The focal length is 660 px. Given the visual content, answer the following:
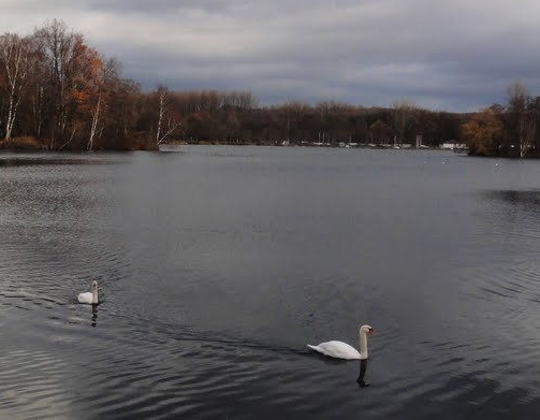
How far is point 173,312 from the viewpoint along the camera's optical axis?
12.8 m

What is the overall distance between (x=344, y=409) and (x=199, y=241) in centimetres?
1259

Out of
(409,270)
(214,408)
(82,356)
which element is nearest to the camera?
(214,408)

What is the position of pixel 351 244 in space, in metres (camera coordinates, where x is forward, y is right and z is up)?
(21.23, 2.63, -1.10)

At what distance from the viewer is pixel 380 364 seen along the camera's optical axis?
412 inches

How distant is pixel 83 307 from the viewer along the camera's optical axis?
42.2ft

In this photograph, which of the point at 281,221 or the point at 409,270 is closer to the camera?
the point at 409,270

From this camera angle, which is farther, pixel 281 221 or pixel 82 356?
pixel 281 221

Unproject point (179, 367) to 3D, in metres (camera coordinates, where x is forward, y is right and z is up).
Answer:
(9.88, -1.34, -2.34)

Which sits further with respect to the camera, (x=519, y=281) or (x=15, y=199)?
(x=15, y=199)

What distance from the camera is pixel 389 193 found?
40.3 m

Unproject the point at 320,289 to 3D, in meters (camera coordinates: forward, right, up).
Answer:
(15.00, 1.15, -1.79)

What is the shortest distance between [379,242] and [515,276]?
5.31m

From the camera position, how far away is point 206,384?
9287mm

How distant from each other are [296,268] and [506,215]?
55.4ft

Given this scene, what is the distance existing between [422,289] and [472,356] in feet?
14.8

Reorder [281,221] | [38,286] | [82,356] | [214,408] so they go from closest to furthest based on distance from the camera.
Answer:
[214,408], [82,356], [38,286], [281,221]

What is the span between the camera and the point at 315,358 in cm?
1055

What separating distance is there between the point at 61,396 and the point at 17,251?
10.4m

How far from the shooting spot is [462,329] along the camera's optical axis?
41.4 ft

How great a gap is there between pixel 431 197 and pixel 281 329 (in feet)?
94.6

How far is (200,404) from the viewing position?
8587 millimetres

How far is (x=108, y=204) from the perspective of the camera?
29032 millimetres
